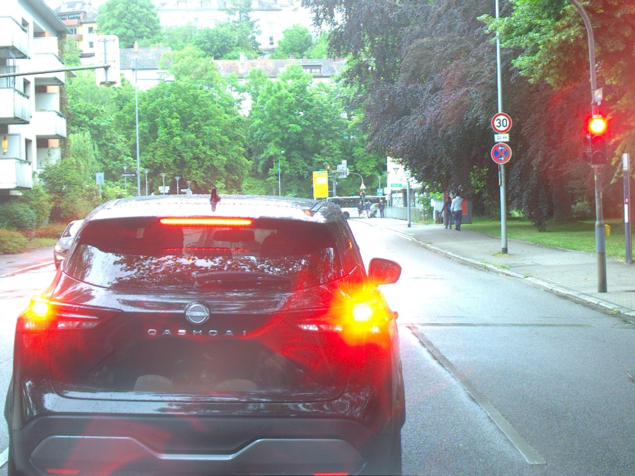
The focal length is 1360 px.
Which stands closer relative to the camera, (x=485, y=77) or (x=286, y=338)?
(x=286, y=338)

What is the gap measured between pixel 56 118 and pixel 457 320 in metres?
49.6

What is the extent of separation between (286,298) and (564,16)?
93.5 ft

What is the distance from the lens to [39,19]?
63819 mm

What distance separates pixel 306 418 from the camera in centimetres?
585

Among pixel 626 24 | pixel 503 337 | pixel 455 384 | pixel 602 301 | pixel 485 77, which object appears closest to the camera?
pixel 455 384

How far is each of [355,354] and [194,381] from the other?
694mm

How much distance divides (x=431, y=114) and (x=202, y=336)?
51.5m

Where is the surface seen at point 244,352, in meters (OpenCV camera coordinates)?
(-0.31, 0.48, 5.74)

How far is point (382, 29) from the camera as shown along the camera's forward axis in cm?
6393

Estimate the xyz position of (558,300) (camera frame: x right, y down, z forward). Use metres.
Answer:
(4.11, 1.06, 23.26)

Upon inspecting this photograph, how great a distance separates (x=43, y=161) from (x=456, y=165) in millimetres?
17649

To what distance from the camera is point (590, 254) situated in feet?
121

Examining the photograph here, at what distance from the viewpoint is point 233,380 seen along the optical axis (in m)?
5.73

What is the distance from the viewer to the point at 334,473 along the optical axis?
5749 millimetres

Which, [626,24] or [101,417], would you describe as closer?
[101,417]

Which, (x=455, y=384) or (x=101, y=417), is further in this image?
(x=455, y=384)

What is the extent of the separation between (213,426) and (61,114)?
6190 cm

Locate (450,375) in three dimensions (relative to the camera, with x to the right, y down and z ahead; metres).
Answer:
(1.26, 1.30, 12.93)

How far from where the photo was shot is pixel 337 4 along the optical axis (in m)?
65.1

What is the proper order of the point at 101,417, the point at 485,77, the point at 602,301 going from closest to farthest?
the point at 101,417 → the point at 602,301 → the point at 485,77

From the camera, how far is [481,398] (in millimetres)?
11369

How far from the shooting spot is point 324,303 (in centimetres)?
577
